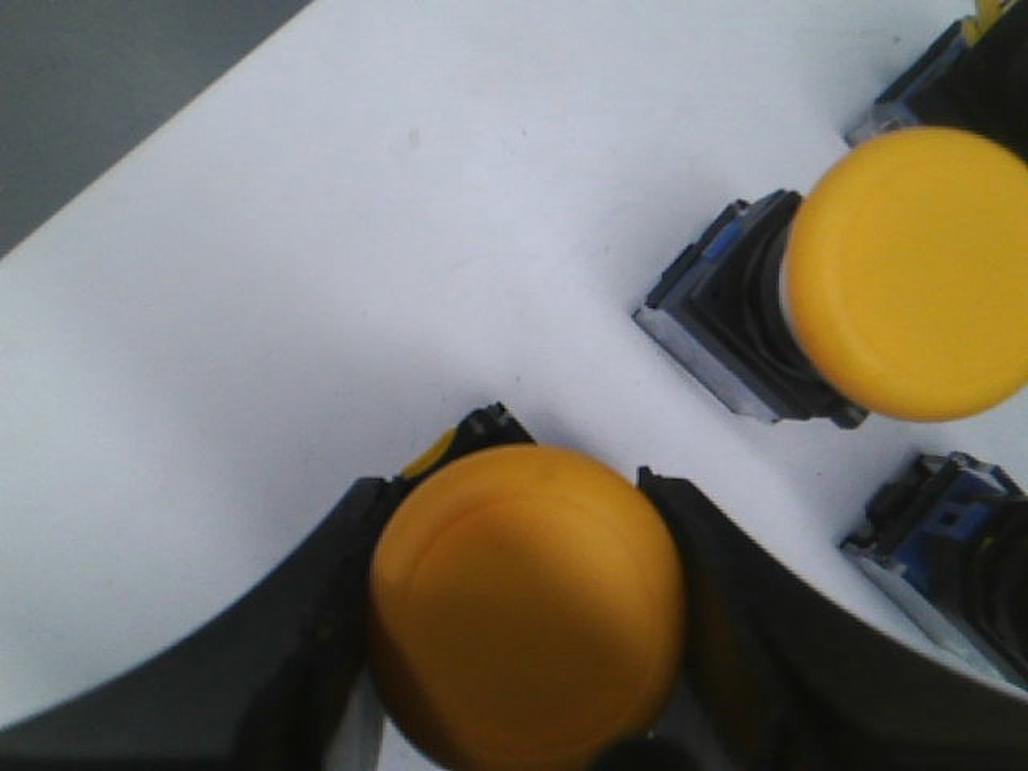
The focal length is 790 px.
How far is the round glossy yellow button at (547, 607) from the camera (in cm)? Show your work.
True size ≈ 3.8 cm
Opposite edges: (371, 607), (683, 607)
Apparent size = 683 - 371 = 312 px
Depth = focal length × true size / apparent size = 790 × 3.8 / 312 = 9.6 cm
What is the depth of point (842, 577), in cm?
17.6
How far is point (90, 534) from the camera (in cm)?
16.0
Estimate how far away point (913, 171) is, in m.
0.100
